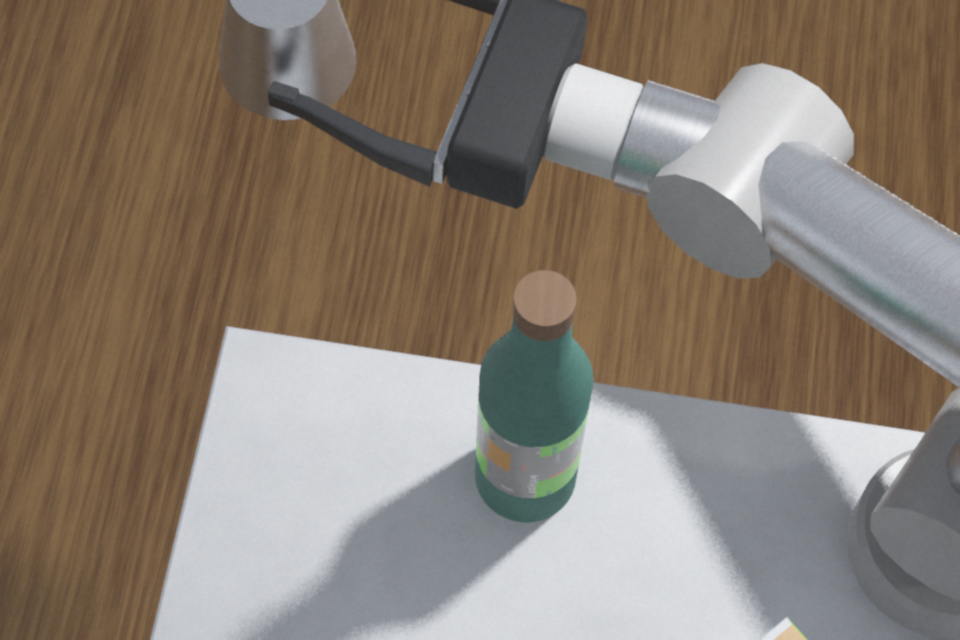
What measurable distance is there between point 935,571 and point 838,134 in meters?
0.243

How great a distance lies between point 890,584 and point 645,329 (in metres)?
1.100

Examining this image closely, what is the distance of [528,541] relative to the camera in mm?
1108

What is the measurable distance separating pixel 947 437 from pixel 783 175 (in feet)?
0.537

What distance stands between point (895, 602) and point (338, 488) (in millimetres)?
325

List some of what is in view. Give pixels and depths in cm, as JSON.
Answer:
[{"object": "cup", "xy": [285, 51], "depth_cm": 107.1}]

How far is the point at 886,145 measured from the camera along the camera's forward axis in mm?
2267

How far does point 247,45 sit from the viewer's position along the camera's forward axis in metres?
1.074

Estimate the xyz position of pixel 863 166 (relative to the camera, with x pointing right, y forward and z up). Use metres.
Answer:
(0.452, 2.254, 0.181)

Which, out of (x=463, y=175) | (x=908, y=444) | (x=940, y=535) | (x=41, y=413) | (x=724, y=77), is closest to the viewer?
(x=940, y=535)

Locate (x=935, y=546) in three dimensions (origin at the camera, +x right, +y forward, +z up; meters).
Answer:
(0.239, 1.002, -0.119)

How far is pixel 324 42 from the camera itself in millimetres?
1082

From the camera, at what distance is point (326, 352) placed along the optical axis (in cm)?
115.8

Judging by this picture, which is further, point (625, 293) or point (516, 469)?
point (625, 293)

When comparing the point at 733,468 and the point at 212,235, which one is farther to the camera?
the point at 212,235

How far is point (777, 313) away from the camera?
85.30 inches

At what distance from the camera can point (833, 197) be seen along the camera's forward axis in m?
0.993

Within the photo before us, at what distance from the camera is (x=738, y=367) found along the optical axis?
2.136m
